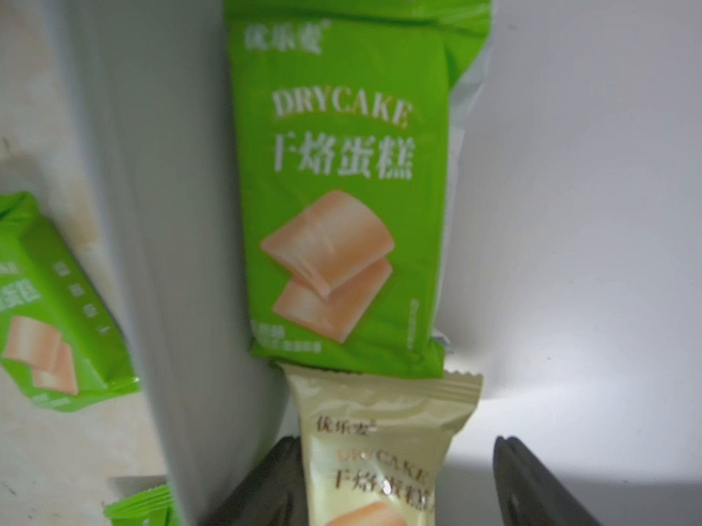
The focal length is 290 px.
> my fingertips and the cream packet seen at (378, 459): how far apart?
~2 cm
